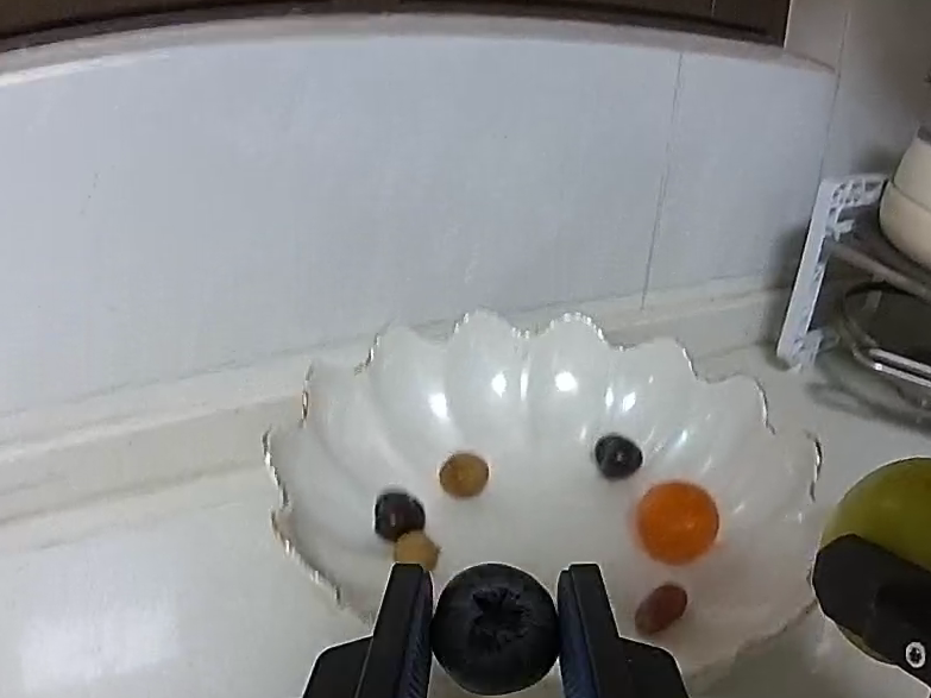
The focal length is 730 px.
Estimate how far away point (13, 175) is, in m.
0.30
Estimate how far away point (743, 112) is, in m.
0.50
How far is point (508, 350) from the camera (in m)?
0.47
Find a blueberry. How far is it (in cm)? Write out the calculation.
Location: (498, 629)
Endpoints: (494, 564), (494, 695)
Apparent size = 695 − 564 = 131 px
Actual size ≈ 2.2 cm
Depth = focal length × actual size / apparent size = 730 × 2.2 / 131 = 12.3 cm
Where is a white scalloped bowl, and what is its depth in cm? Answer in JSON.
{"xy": [517, 398], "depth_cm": 46.6}
